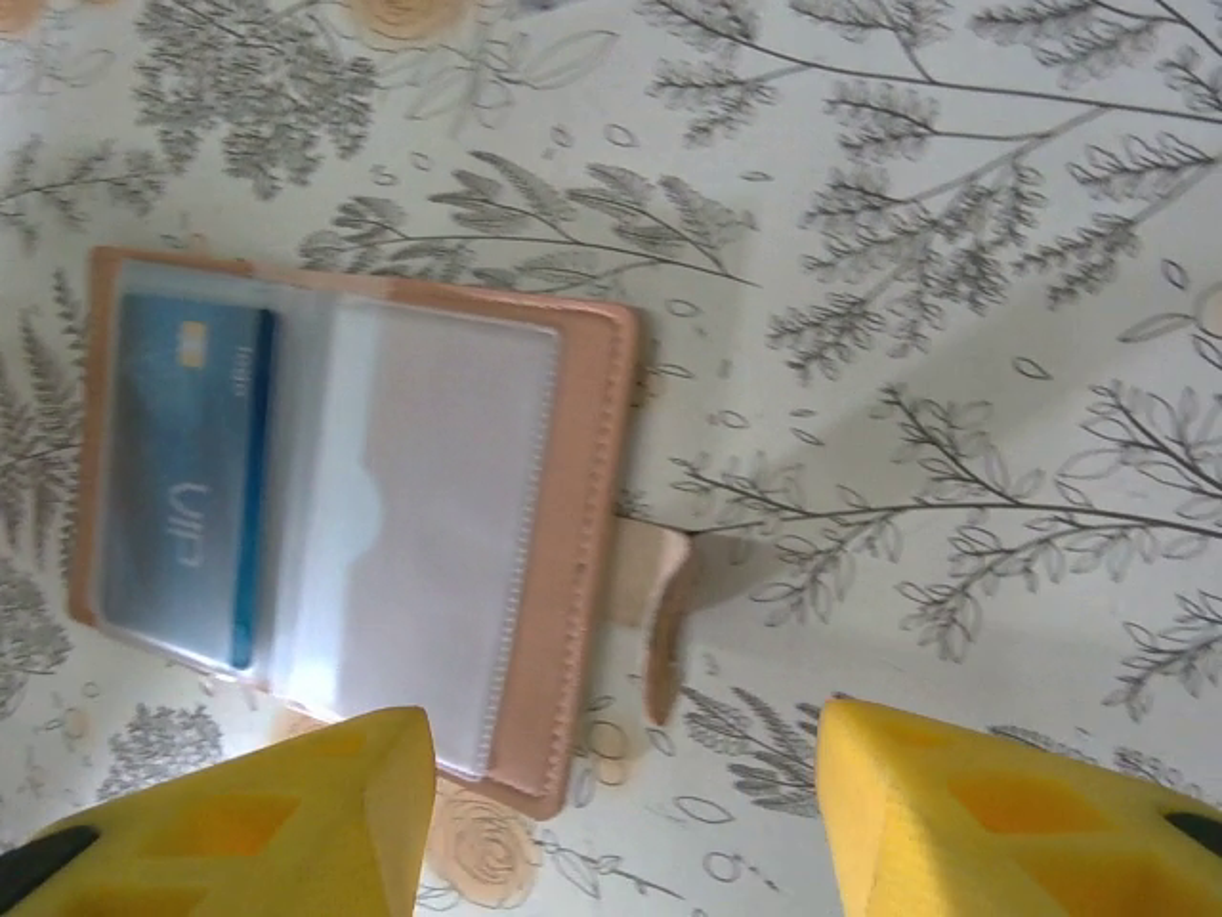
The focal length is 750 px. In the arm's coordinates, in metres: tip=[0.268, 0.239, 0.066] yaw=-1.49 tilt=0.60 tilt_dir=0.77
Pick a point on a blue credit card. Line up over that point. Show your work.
Blue credit card: at (193, 362)
Where the gripper would land: (733, 648)
Gap right in the picture: about -0.127 m
Gap up in the picture: about 0.061 m
Picture right, in the arm's axes = (cos(yaw), sin(yaw)) = (cos(-1.49), sin(-1.49)) = (0.081, -0.997)
Picture up, in the arm's axes = (-sin(yaw), cos(yaw)) = (0.997, 0.081)
Move = gap right * picture right + gap up * picture up = -0.127 * (0.081, -0.997) + 0.061 * (0.997, 0.081) = (0.051, 0.132) m
Goal = tip + move = (0.268, 0.239) + (0.051, 0.132) = (0.319, 0.371) m
Distance to move = sqrt(0.051^2 + 0.132^2) = 0.142 m
Lined up already (within 0.02 m)? 0.142 >= 0.02, so no
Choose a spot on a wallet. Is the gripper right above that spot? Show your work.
Wallet: at (363, 526)
Where the gripper would land: (733, 648)
Gap right in the picture: about -0.085 m
Gap up in the picture: about 0.022 m
Picture right, in the arm's axes = (cos(yaw), sin(yaw)) = (cos(-1.49), sin(-1.49)) = (0.081, -0.997)
Picture up, in the arm's axes = (-sin(yaw), cos(yaw)) = (0.997, 0.081)
Move = gap right * picture right + gap up * picture up = -0.085 * (0.081, -0.997) + 0.022 * (0.997, 0.081) = (0.015, 0.087) m
Goal = tip + move = (0.268, 0.239) + (0.015, 0.087) = (0.283, 0.326) m
Distance to move = sqrt(0.015^2 + 0.087^2) = 0.088 m
Lined up (within 0.02 m)? 0.088 >= 0.02, so no
